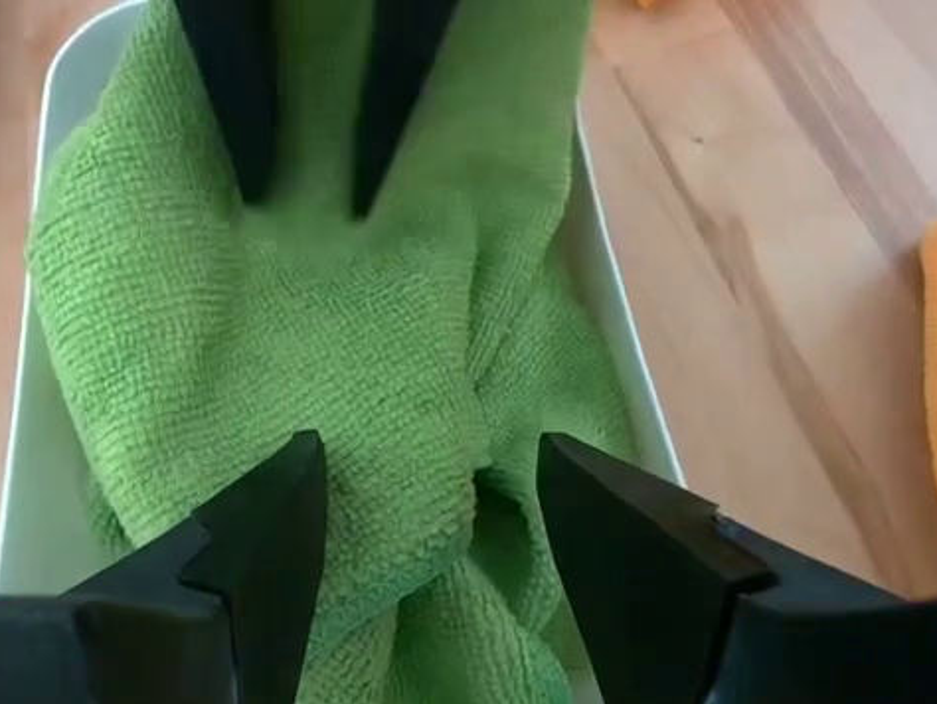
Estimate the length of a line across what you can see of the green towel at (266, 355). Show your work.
Actual size: about 12.1 cm
Edges: (52, 355), (605, 355)
Size in the image = 605 - 52 = 553 px
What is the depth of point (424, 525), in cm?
11.2
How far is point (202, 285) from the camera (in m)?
0.122
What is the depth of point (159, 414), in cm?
11.6
